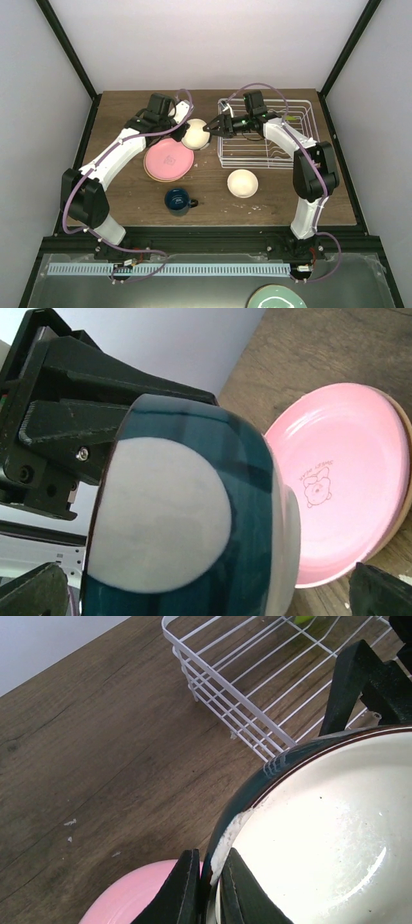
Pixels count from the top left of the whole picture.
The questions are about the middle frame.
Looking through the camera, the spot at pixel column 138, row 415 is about eighty-nine millimetres away.
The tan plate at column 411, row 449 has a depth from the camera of two hundred twenty-six millimetres.
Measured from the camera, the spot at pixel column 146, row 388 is one hundred thirty-five millimetres away.
